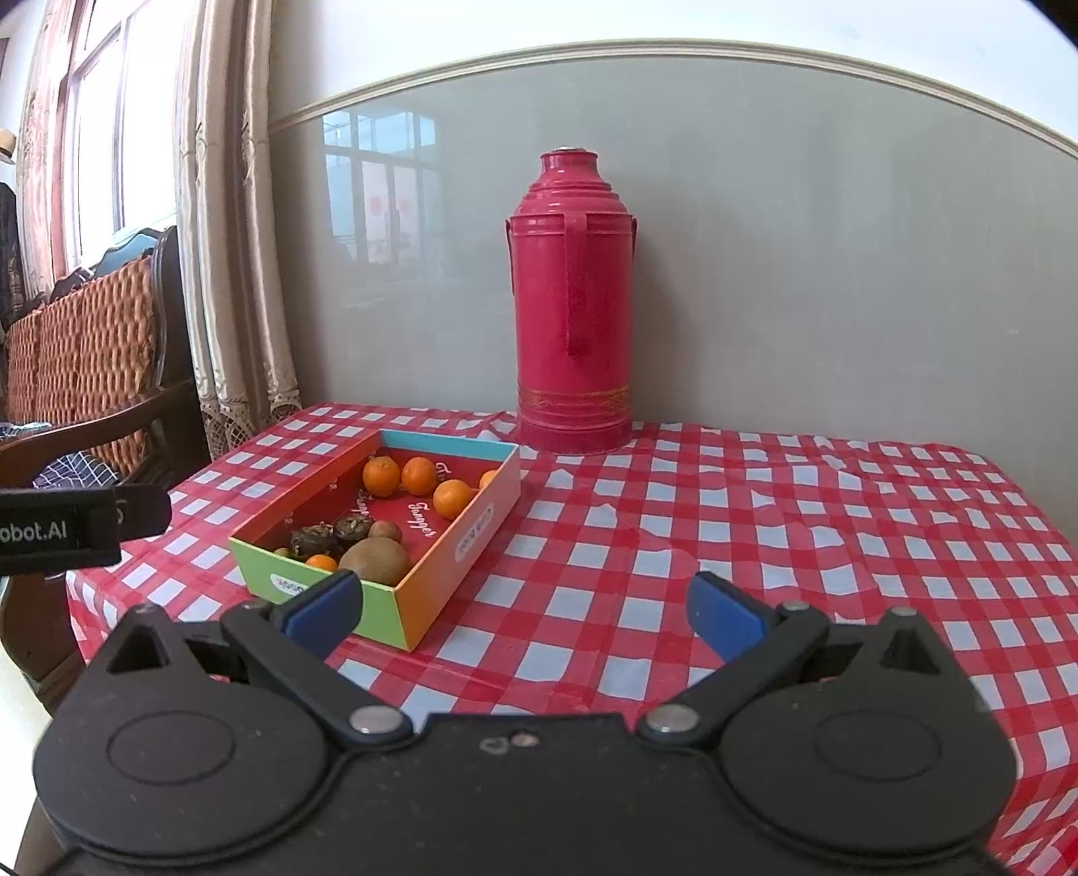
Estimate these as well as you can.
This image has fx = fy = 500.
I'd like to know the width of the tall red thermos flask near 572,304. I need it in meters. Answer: about 0.14 meters
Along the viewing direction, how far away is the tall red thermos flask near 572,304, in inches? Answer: about 20 inches
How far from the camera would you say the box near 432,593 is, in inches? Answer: about 13 inches
